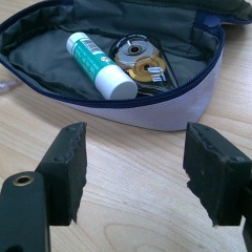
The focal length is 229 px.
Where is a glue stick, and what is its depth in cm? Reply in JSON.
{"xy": [100, 65], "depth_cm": 18.6}
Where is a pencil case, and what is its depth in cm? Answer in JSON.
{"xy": [147, 113], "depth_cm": 15.9}
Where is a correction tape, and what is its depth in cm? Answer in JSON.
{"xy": [142, 63], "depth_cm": 19.8}
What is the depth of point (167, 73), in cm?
18.5
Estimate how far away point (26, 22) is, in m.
0.255
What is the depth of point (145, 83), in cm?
18.5
